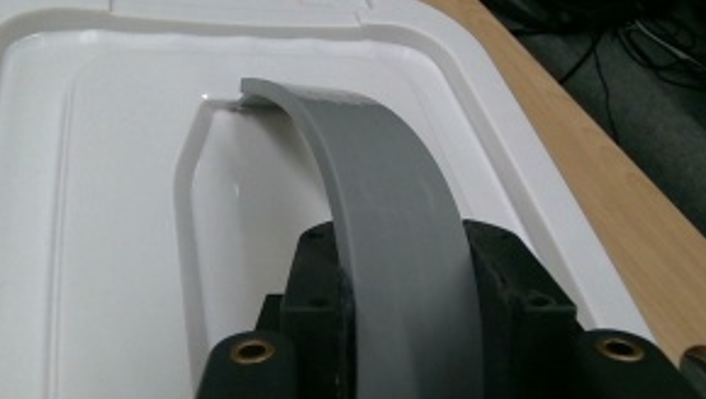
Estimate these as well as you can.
Query: What is the depth value of the handle located at column 383, row 200?
Result: About 3.6 inches from the camera.
Query: Which is further off, the spot at pixel column 419, row 281 or the lid located at column 30, row 178?
Result: That's the lid located at column 30, row 178.
Query: Would you say the spot at pixel column 269, row 363 is behind the spot at pixel column 595, row 71, depth-wise, from the camera's view?
Result: no
Query: depth of the spot at pixel column 45, row 234
Result: Its depth is about 6.8 inches.
Query: Give the 3D distance separating the lid located at column 30, row 178 and the handle located at column 383, row 200.
Result: 5.8 inches
Query: How much greater is the camera distance to the spot at pixel column 83, row 8 than to the spot at pixel column 27, row 166?
Result: 1.4 inches.
